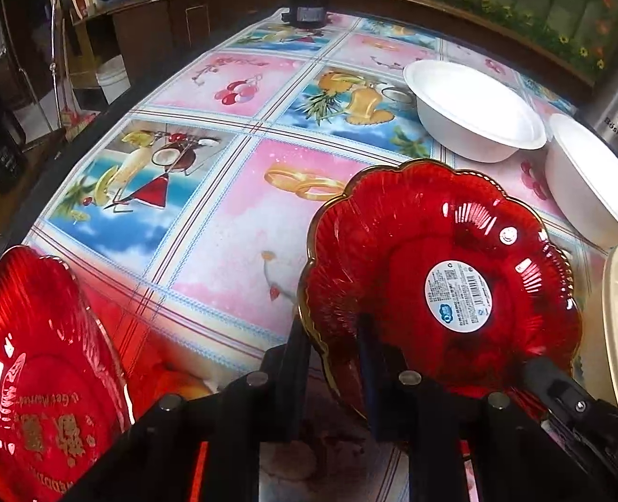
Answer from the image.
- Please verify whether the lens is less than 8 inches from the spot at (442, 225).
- yes
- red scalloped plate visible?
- yes
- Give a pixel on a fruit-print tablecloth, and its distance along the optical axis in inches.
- (223, 192), 7.0 inches
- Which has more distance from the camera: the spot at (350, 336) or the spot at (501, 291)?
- As for the spot at (501, 291) and the spot at (350, 336), the farther away is the spot at (501, 291).
